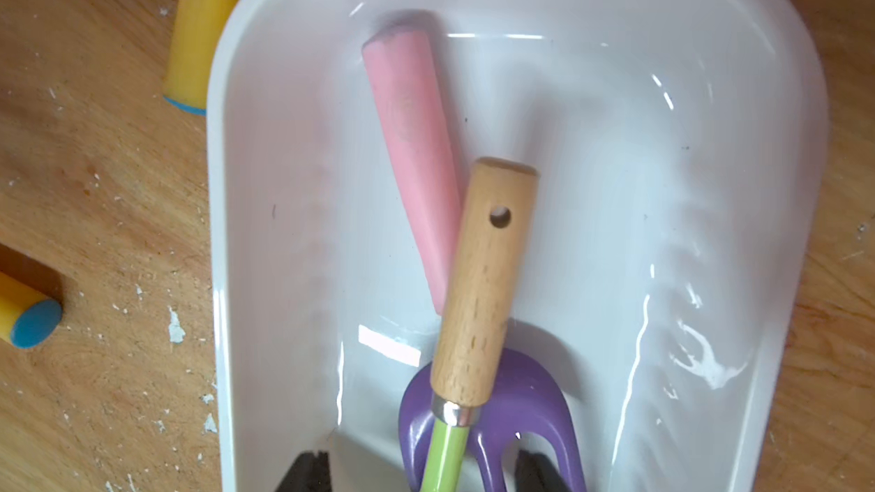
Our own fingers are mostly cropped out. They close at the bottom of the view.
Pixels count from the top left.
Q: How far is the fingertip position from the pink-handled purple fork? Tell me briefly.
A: Looks like 106 millimetres.
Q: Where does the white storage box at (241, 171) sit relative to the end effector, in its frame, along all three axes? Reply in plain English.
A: 66 millimetres to the left, 31 millimetres up and 85 millimetres forward, gripper frame.
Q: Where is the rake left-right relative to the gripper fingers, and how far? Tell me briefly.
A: Should be 15 millimetres to the right.
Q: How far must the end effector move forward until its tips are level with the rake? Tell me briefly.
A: Looks like 67 millimetres.
